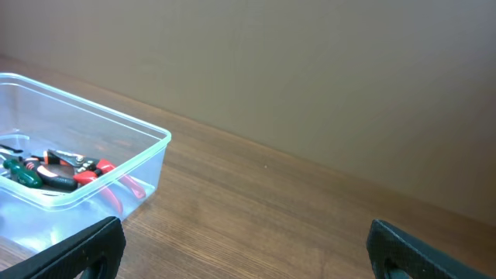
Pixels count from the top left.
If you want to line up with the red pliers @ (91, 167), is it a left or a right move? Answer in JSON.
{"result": "left"}
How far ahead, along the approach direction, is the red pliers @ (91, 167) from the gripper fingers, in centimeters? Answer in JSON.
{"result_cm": 24.1}
